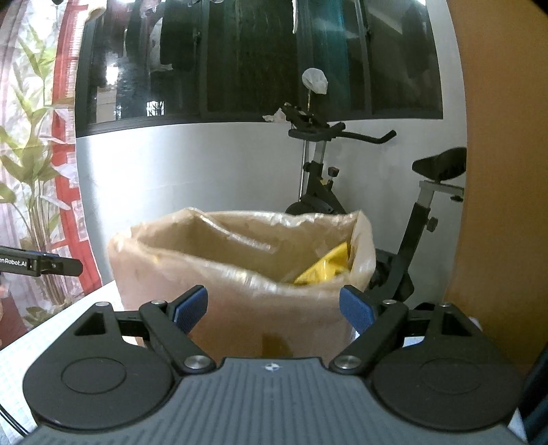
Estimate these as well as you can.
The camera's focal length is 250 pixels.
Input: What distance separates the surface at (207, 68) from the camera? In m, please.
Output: 1.280 m
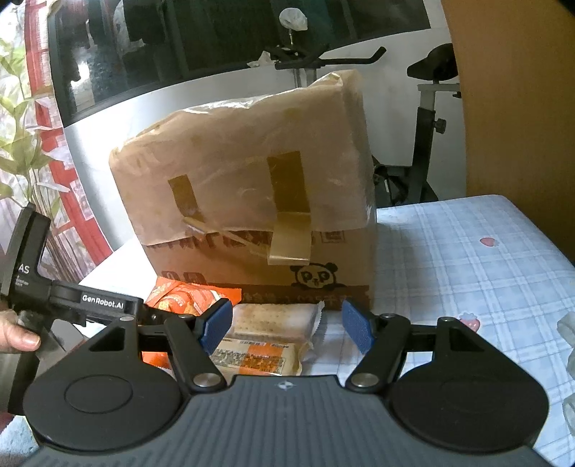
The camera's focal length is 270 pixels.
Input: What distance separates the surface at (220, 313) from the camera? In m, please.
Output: 0.108 m
